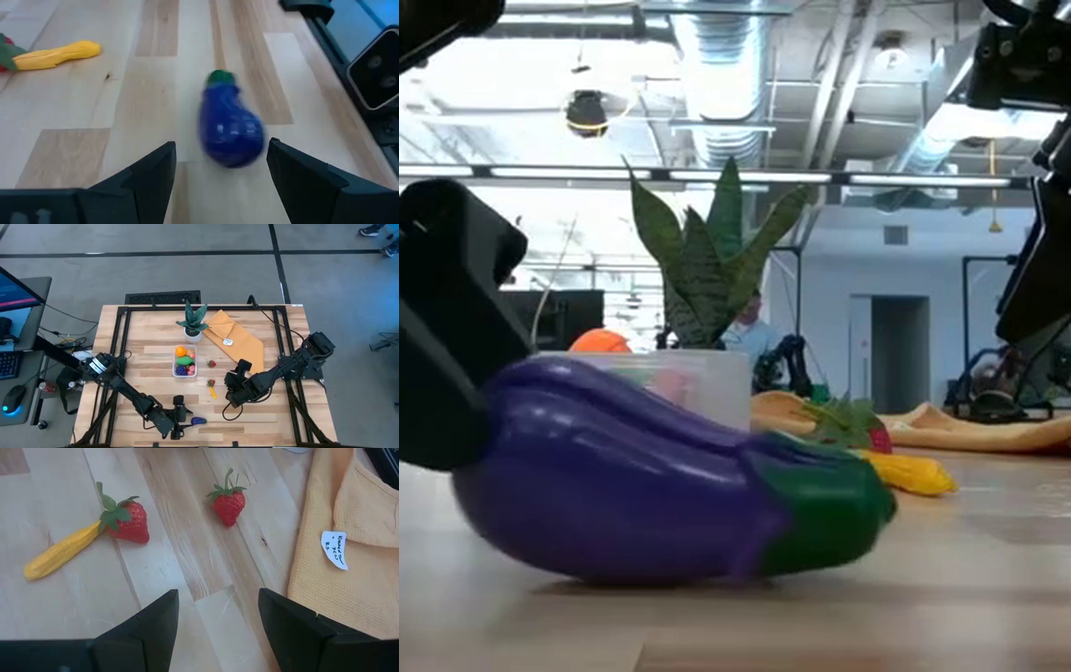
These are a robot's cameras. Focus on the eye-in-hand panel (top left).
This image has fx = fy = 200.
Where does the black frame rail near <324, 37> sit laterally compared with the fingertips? 11.8 cm right
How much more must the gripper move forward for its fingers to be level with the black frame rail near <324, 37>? Approx. 12.8 cm
